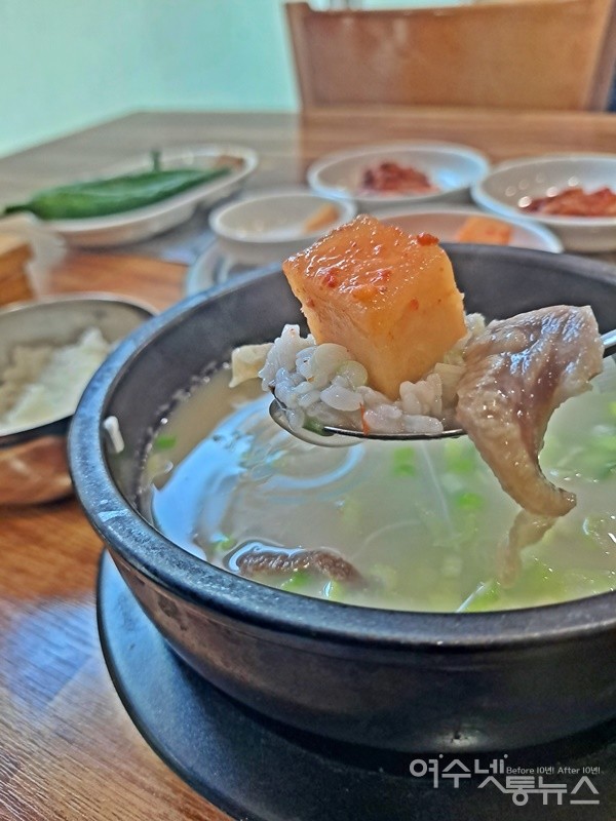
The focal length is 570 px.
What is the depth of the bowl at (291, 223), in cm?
40.8
